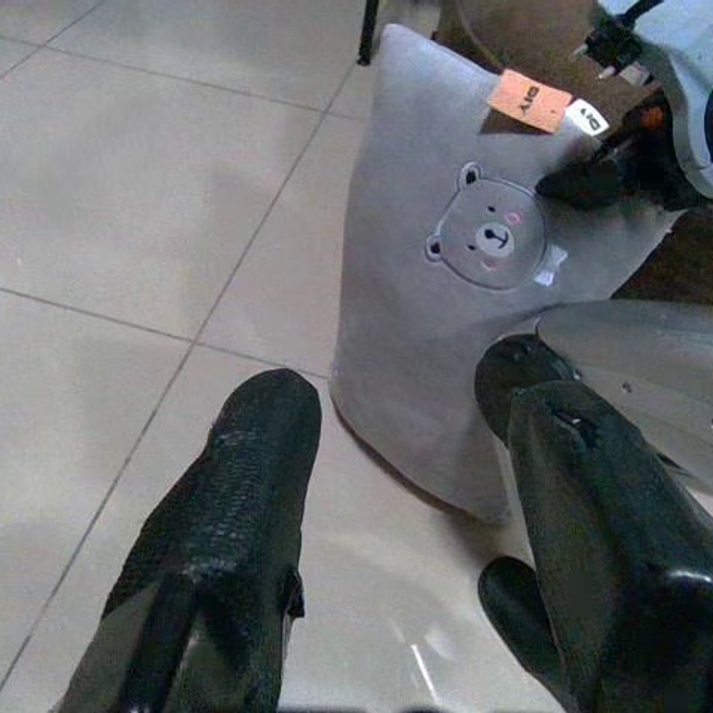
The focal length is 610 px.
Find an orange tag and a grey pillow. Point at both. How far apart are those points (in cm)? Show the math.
Orange tag: pixel (531, 103), depth ≈ 39.5 cm
Grey pillow: pixel (455, 253), depth ≈ 42.6 cm
Offset across the image ≈ 10.3 cm
Depth offset = 42.6 − 39.5 = 3.1 cm
Straight-line distance = √(offset across the image² + depth offset²) = √(10.3² + 3.1²) = 10.8 cm
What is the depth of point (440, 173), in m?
0.419
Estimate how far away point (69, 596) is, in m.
0.560
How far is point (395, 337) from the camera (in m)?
0.496
